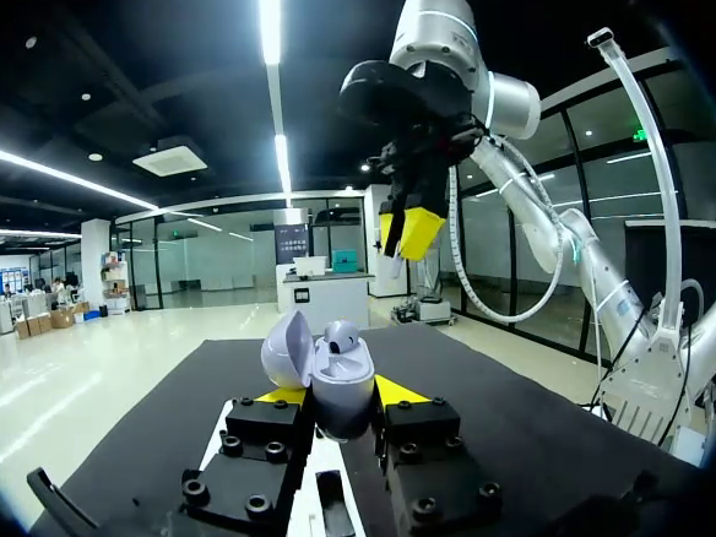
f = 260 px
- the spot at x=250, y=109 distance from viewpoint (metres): 2.375
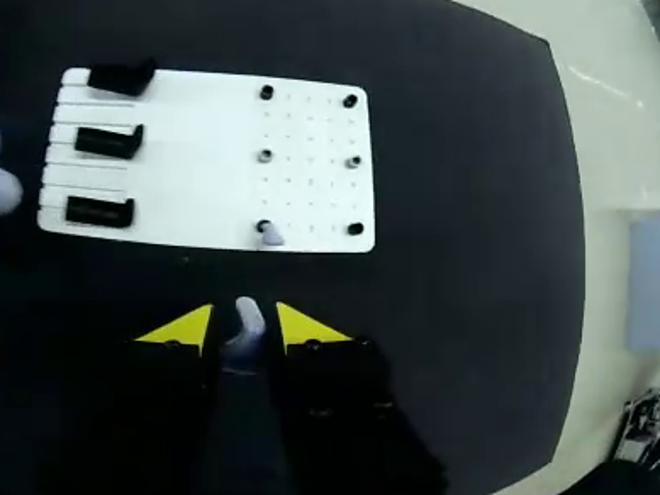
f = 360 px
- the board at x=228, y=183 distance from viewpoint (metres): 0.285
